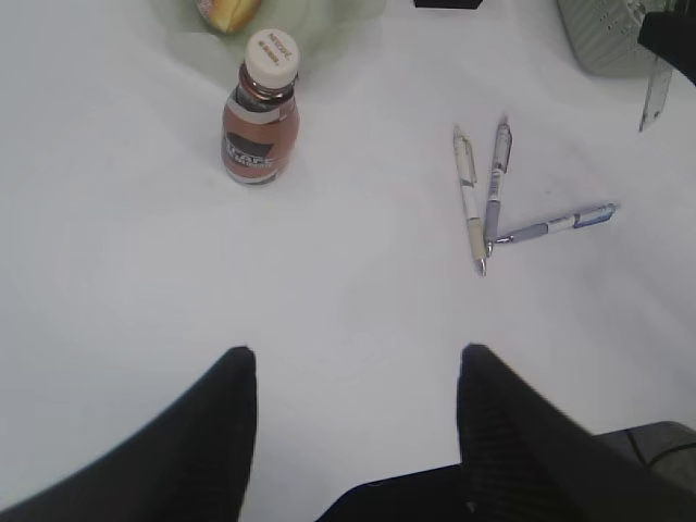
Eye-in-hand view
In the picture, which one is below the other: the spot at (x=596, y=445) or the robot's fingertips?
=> the spot at (x=596, y=445)
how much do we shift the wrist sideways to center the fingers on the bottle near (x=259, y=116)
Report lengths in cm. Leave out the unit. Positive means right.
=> -7
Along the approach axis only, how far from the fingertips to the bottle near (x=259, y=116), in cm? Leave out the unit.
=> 27
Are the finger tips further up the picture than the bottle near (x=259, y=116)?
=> no
